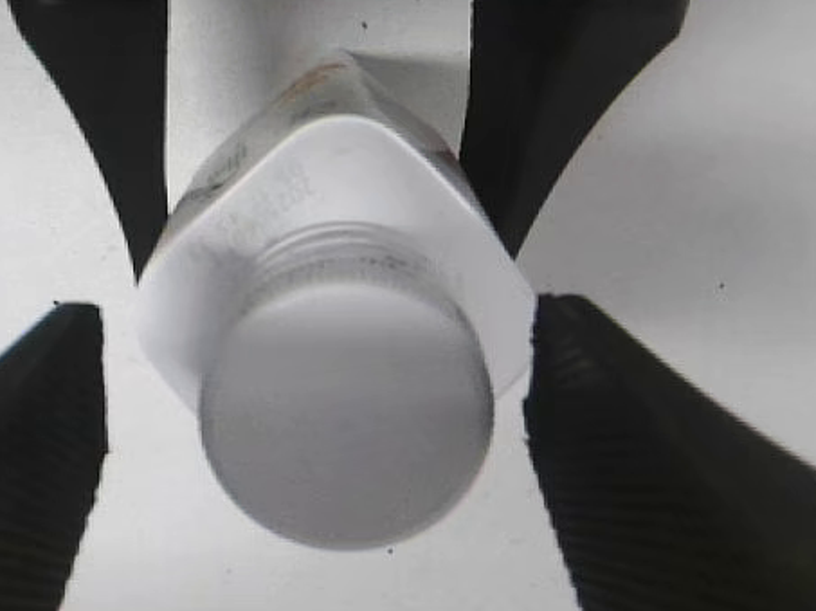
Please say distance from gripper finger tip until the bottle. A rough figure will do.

0.01 m.

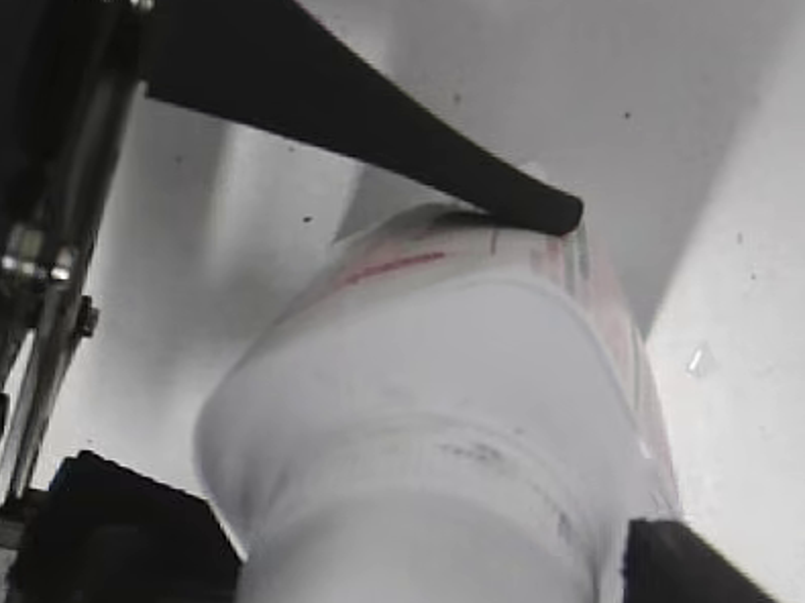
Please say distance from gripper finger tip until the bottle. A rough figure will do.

0.02 m.

